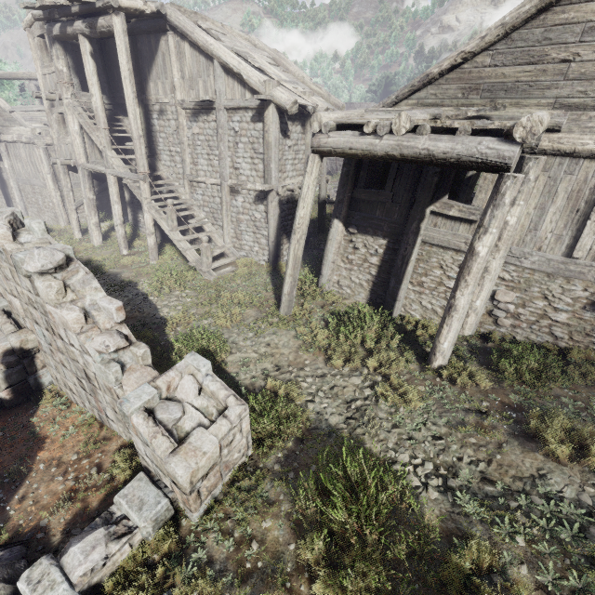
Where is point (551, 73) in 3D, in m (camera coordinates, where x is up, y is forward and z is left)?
(4.71, 6.26, -5.35)

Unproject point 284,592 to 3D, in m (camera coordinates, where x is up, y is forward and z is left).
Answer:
(-3.52, 3.55, 0.15)

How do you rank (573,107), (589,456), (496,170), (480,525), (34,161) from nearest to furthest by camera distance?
(480,525), (589,456), (496,170), (573,107), (34,161)

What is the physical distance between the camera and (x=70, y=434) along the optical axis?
6160mm

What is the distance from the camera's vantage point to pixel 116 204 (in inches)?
550

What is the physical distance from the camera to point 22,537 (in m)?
4.41

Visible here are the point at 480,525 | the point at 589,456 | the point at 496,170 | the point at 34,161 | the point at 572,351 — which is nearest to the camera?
the point at 480,525

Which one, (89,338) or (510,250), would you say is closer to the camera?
(89,338)

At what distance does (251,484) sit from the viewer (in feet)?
15.8

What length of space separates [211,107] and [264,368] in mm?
10648

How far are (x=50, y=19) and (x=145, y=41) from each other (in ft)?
11.8

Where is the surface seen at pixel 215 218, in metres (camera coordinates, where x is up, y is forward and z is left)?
(3.70, 14.01, 3.87)

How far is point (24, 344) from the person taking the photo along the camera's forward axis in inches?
257

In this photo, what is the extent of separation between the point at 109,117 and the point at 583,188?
18729 mm

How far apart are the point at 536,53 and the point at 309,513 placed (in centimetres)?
976

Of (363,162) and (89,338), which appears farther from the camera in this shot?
(363,162)

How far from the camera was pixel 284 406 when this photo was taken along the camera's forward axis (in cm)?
633

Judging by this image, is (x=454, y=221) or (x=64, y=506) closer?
(x=64, y=506)

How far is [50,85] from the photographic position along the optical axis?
1366 cm

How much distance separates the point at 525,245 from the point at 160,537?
364 inches

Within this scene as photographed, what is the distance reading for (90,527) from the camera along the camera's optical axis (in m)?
3.97

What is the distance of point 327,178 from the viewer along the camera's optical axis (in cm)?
1555

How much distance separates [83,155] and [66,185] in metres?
2.93
